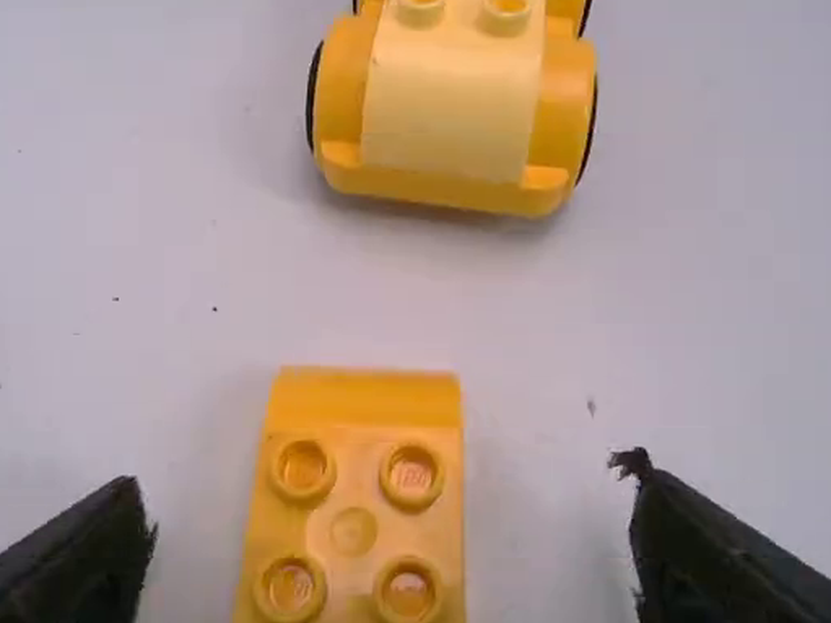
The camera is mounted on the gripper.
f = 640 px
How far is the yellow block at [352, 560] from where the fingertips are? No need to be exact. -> Around 0.01 meters.
